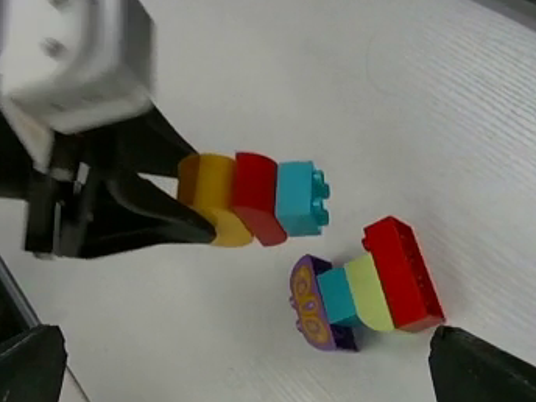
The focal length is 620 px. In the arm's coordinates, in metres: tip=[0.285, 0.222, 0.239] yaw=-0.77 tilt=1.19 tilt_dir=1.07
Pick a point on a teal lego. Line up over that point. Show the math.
Teal lego: at (303, 189)
Spot straight below the gripper: (491, 379)
Error right in the image ~ -0.063 m
Error up in the image ~ 0.096 m
Image right, in the arm's axes = (cos(yaw), sin(yaw)) = (cos(-0.77), sin(-0.77)) = (0.718, -0.696)
Image up, in the arm's axes = (-sin(yaw), cos(yaw)) = (0.696, 0.718)
Move = error right * image right + error up * image up = -0.063 * (0.718, -0.696) + 0.096 * (0.696, 0.718) = (0.022, 0.113) m
Target = tip + move = (0.285, 0.222) + (0.022, 0.113) = (0.307, 0.335) m
Length of the move = sqrt(0.022**2 + 0.113**2) = 0.115 m
Lined up already (within 0.02 m)? 0.115 >= 0.02, so no
